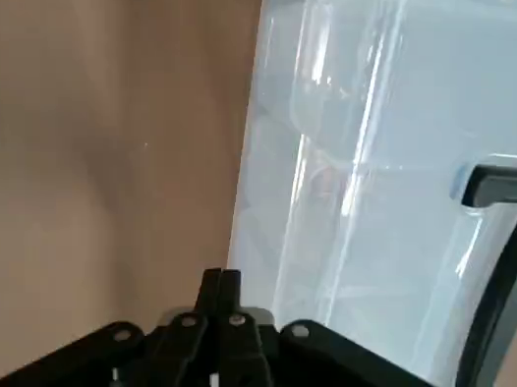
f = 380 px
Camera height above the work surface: 20.3 cm
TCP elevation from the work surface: 7.7 cm
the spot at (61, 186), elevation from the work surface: 0.0 cm
